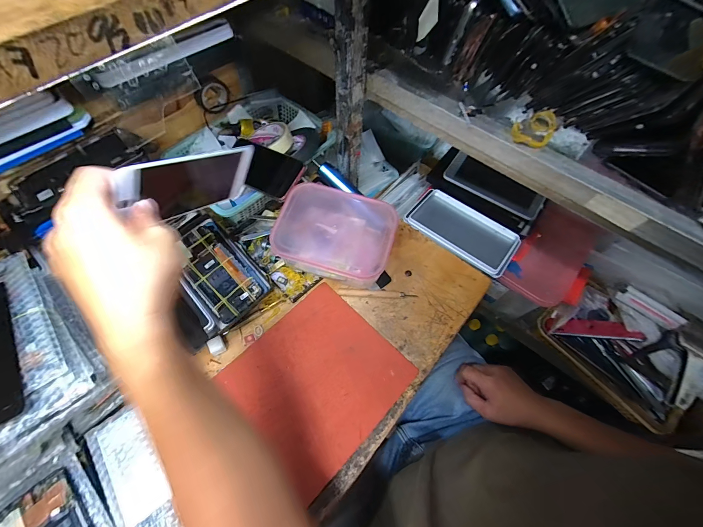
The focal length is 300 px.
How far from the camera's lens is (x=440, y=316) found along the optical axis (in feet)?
1.530

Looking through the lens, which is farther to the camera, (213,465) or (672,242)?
(672,242)

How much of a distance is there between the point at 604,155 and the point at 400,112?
231mm

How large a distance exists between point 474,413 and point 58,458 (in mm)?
555

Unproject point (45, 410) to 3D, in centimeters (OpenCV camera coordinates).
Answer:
(-28.9, 14.0, 28.6)

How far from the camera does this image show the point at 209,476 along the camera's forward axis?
0.228 metres

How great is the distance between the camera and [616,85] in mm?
283

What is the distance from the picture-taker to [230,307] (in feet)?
1.387

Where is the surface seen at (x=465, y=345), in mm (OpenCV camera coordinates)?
(223, 161, 590)

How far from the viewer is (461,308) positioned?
47.2 cm

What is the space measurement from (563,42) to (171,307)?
1.377ft

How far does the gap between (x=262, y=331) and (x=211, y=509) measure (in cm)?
24.4

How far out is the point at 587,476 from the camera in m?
0.299

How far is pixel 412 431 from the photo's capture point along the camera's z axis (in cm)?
53.5

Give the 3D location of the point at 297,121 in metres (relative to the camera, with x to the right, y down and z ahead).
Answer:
(-0.103, -0.268, 0.571)

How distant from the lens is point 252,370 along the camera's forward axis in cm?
42.2

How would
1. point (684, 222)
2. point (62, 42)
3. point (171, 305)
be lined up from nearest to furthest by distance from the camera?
point (62, 42) < point (171, 305) < point (684, 222)

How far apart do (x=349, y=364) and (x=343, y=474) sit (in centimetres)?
12.9

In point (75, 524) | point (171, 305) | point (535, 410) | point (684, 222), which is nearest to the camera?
point (171, 305)

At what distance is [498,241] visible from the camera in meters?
0.549

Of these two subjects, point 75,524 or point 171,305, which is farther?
point 75,524

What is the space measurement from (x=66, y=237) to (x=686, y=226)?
50.1 cm
